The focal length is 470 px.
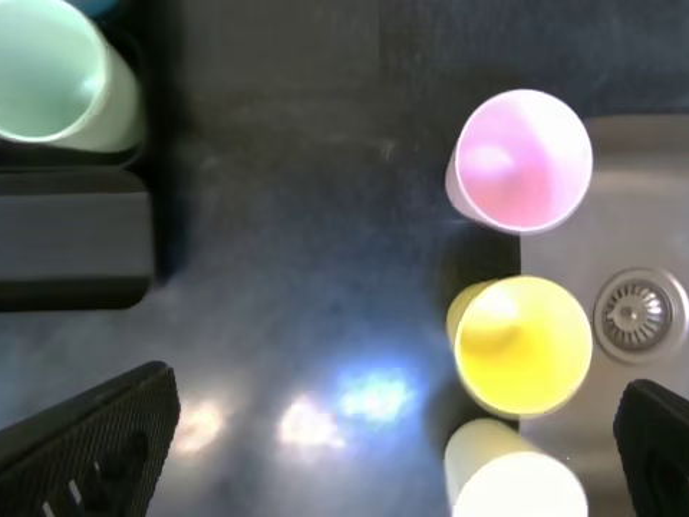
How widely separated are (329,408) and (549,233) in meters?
0.203

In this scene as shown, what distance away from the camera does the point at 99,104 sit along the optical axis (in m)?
0.245

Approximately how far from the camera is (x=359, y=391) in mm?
328

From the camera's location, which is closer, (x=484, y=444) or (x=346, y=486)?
(x=484, y=444)

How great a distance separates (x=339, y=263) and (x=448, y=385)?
0.387ft

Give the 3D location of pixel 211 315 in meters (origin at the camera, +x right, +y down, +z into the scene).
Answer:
(-0.090, 0.039, 0.322)

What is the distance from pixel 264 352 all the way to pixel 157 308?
78 mm

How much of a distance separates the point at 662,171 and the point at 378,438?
292mm

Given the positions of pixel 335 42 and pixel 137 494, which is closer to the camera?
pixel 137 494

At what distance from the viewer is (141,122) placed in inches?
12.21

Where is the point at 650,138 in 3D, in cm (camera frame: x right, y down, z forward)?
(23.2, -9.1, 33.6)

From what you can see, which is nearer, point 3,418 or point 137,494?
point 137,494

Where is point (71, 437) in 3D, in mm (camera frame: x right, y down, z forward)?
(-43, 28, 76)

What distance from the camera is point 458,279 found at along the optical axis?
330 mm

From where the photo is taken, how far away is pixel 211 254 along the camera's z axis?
1.055ft

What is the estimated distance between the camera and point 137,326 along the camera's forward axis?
12.61 inches

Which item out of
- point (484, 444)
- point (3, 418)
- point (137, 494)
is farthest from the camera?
point (3, 418)

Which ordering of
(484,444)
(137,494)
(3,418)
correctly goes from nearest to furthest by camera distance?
(137,494)
(484,444)
(3,418)

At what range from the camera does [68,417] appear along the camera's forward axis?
0.077 m

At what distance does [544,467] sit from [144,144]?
0.319 m

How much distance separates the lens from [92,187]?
1.029 feet

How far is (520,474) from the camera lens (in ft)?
0.829

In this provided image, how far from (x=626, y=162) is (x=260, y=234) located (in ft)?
0.903
